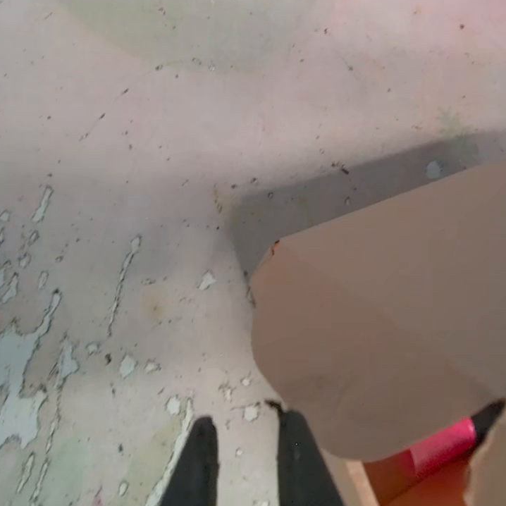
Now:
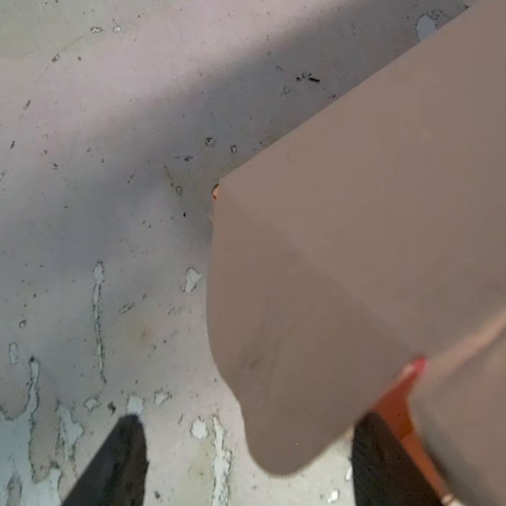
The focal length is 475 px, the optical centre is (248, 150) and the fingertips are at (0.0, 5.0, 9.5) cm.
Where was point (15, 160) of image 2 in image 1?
[100, 128]
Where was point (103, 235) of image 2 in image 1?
[148, 216]
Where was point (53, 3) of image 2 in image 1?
[170, 27]
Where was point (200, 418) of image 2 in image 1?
[177, 397]
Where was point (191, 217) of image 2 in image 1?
[221, 232]
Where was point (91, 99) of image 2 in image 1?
[175, 110]
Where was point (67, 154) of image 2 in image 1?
[142, 142]
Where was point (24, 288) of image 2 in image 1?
[70, 231]
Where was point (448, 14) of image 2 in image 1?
[452, 167]
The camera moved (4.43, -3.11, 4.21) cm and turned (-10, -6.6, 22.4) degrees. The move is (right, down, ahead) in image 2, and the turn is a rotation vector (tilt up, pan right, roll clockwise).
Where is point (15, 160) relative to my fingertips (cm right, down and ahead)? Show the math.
Match in image 1: (100, 128)
Lens distortion: small
Without the rotation = (100, 128) rotated by (10, 6.6, -22.4) degrees = (142, 95)
Shift in x = 142 - 15 = 127 px
Pixels from centre = 142 - 248 = -106 px
Depth = (focal length × move right - pixels from centre × move ahead) / shift = (475 × 4.43 - (-106) × 4.21) / 127 = (2104.25 - (-446.26)) / 127 = 2550.51 / 127 = 20.1 cm
Right of the camera = (x - centre x) × depth / focal length = (15 - 248) × 20.1 / 475 = -9.9 cm
Down from the camera = (y - centre y) × depth / focal length = (160 - 150) × 20.1 / 475 = 0.4 cm
Offset = (right, down, depth) - fingertips = (-9.9, 0.4, 20.1) - (0.0, 5.0, 9.5) = (-9.9, -4.6, 10.6) cm
Would closing now pinch that exact spot? no
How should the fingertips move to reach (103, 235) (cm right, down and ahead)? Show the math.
Match in image 1: (148, 216)
Lens distortion: small
Without the rotation = (148, 216) rotated by (10, 6.6, -22.4) degrees = (220, 156)
Shift in x = 220 - 103 = 117 px
Pixels from centre = 220 - 248 = -28 px
Depth = (focal length × move right - pixels from centre × move ahead) / shift = (475 × 4.43 - (-28) × 4.21) / 117 = (2104.25 - (-117.88)) / 117 = 2222.13 / 117 = 19.0 cm
Right of the camera ≈ -5.8 cm
Down from the camera ≈ 3.2 cm
Offset = (right, down, depth) - fingertips = (-5.8, 3.2, 19.0) - (0.0, 5.0, 9.5) = (-5.8, -1.8, 9.5) cm
Would closing now pinch that exact spot? no
